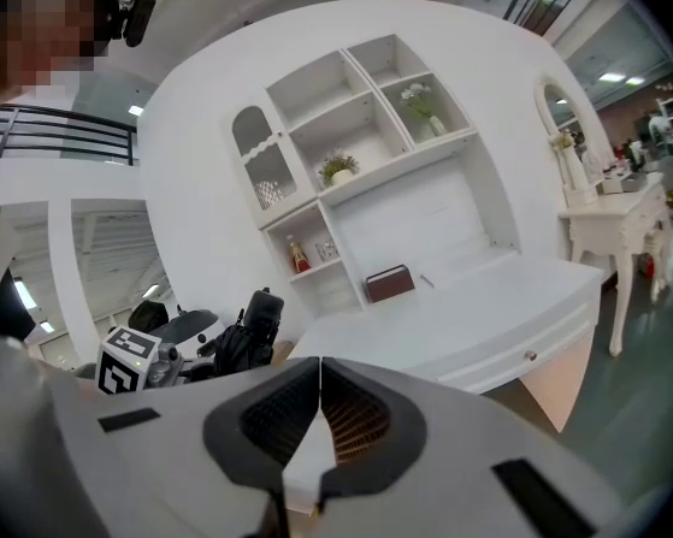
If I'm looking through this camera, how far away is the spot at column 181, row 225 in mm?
1148 millimetres.
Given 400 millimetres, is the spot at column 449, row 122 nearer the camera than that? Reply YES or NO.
NO.
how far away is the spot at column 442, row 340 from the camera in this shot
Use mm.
388 millimetres.
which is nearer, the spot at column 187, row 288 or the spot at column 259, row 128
The spot at column 259, row 128.
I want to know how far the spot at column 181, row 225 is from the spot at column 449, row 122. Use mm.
1833 millimetres.
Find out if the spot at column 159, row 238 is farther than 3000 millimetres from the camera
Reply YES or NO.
NO.
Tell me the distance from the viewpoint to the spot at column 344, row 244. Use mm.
809 millimetres.
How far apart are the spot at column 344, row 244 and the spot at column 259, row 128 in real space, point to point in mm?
667 millimetres.
